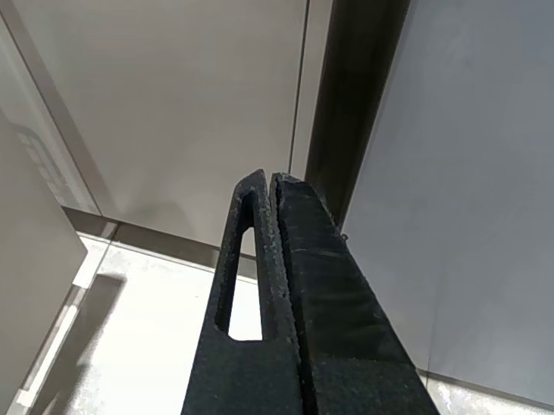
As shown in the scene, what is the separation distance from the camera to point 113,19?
0.43 metres

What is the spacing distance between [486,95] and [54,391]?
0.73 metres

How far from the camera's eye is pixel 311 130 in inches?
20.04

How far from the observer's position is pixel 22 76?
535 mm

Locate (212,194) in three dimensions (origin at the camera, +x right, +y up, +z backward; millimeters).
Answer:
(-84, 17, -630)

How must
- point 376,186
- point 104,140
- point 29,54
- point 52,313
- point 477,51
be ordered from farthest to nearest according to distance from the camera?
point 52,313 > point 104,140 > point 29,54 > point 376,186 > point 477,51

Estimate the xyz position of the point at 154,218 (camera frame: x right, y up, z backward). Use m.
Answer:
(-0.185, -0.017, -0.729)

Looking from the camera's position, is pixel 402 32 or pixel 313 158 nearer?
pixel 402 32

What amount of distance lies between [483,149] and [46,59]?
430mm

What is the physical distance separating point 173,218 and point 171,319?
18.6 centimetres

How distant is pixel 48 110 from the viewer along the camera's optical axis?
0.58 metres

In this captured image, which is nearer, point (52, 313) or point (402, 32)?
point (402, 32)

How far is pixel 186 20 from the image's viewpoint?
413mm

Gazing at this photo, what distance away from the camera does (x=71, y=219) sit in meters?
0.88

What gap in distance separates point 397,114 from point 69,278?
0.58 m

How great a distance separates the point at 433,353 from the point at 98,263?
0.55 m

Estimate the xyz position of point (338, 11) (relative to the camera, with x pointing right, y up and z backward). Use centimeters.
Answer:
(4.7, 15.1, -38.3)

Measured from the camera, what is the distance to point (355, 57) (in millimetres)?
412

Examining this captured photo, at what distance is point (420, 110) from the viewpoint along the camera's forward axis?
0.32 meters

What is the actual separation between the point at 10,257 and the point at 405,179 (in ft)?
1.53

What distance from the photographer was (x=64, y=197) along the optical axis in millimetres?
760

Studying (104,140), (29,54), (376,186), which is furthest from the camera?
(104,140)

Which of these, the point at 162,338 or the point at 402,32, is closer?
the point at 402,32
